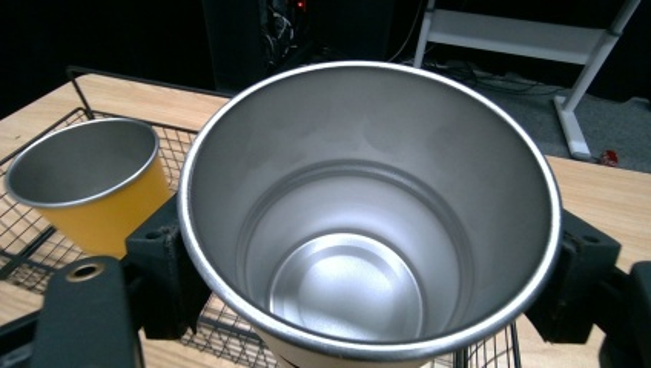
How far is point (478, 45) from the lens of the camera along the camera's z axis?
150.1 centimetres

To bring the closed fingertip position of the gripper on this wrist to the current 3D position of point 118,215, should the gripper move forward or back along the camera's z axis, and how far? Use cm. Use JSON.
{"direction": "forward", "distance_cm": 8.8}

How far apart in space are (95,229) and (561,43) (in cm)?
176.9

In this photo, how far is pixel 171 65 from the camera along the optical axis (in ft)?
4.100

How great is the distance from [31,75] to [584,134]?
2.098m

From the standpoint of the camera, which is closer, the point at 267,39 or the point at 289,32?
the point at 267,39

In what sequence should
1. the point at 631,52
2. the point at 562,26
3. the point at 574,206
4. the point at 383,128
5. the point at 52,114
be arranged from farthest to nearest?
the point at 631,52
the point at 562,26
the point at 52,114
the point at 574,206
the point at 383,128

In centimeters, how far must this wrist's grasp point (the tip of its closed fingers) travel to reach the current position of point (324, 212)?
1.1

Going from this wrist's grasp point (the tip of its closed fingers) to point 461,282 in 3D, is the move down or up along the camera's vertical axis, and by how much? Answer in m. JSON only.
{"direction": "down", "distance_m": 0.021}

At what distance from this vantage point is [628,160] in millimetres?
1348

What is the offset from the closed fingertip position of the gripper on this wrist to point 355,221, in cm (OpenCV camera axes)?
(0.2, 0.7, 0.8)

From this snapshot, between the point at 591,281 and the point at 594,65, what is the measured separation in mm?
1788

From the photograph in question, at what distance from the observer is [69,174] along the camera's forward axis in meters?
0.236

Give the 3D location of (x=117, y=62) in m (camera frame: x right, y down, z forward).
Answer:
(-0.734, -0.431, 1.171)

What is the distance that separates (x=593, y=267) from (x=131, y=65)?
142.4 cm

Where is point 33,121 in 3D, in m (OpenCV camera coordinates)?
(-0.377, -0.080, 0.427)

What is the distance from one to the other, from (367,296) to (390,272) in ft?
0.042

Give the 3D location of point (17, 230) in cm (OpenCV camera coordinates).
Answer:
(-28.3, 4.3, 30.5)

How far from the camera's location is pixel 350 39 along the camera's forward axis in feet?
5.460

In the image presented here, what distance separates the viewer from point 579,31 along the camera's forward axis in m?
1.361

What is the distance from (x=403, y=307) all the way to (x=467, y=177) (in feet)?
0.149

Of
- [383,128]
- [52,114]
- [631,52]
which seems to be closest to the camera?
[383,128]

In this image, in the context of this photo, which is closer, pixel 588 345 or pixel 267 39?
pixel 588 345

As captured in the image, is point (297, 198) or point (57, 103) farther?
point (57, 103)

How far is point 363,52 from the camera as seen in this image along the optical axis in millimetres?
1625

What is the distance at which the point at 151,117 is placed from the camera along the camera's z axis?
436mm

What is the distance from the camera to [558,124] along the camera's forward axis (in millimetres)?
1533
